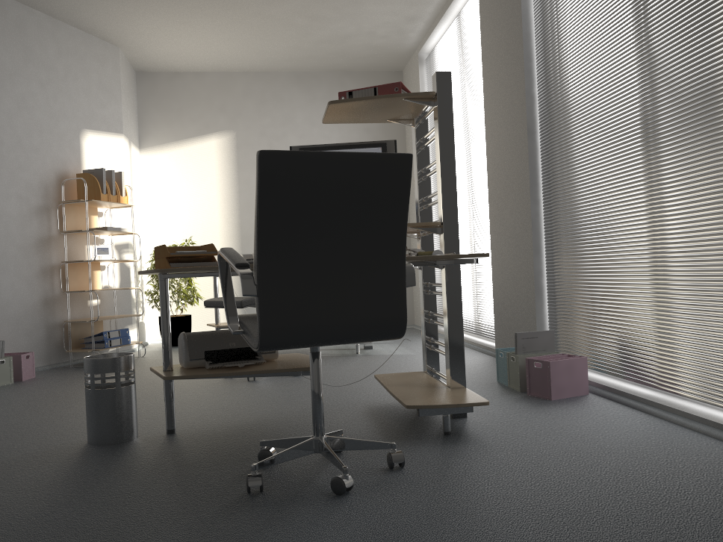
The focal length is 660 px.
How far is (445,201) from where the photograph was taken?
298 centimetres

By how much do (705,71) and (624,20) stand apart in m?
0.71

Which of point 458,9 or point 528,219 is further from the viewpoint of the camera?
point 458,9

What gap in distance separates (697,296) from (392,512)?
1.61m

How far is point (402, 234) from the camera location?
2.12m

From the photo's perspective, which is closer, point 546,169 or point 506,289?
point 546,169

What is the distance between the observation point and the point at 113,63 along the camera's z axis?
6433 millimetres

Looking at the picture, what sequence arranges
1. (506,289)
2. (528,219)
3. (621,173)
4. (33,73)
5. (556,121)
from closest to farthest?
(621,173) → (556,121) → (528,219) → (506,289) → (33,73)

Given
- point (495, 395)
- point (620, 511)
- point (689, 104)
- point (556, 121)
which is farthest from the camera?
point (556, 121)

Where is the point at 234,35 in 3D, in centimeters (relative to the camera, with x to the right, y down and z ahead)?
(-122, -225, 633)

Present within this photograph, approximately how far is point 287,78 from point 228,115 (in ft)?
2.61

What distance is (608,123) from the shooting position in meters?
3.31

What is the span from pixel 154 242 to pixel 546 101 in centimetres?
480

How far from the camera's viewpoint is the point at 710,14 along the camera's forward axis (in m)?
2.51

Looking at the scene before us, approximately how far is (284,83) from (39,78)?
2740mm

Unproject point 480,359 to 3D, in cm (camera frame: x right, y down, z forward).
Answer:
(87, 64, 481)

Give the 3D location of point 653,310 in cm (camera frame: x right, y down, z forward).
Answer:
(132, 18, 299)

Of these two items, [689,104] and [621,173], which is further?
[621,173]

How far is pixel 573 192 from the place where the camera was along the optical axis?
372cm

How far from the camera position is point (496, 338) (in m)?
4.91

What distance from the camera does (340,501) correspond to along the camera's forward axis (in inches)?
77.9

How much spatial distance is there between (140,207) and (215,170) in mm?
906

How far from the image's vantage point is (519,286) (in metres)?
4.40
